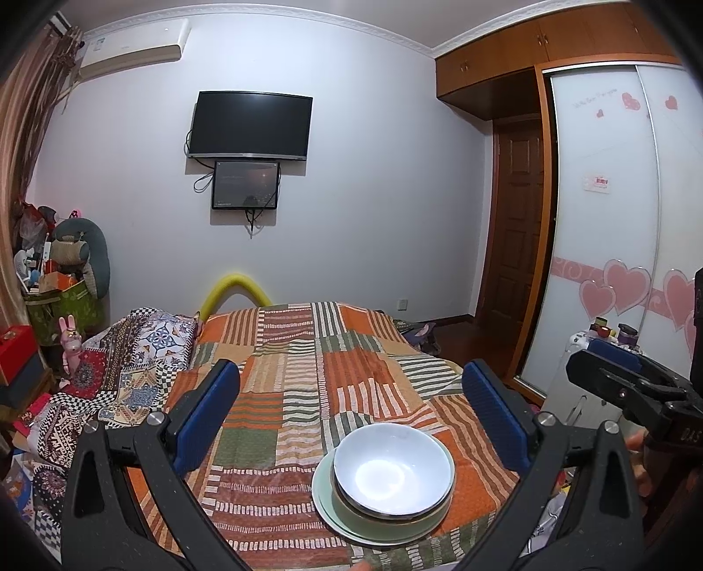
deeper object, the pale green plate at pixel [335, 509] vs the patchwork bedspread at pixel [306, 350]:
The patchwork bedspread.
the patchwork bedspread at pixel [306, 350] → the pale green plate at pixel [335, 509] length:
0.53 m.
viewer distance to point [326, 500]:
0.26 m.
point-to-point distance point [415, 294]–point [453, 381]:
1.69 m.
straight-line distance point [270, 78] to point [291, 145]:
0.53 m.
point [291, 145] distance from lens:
1.44 m.
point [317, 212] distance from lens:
1.68 m.
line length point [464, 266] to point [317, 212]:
1.47 m.
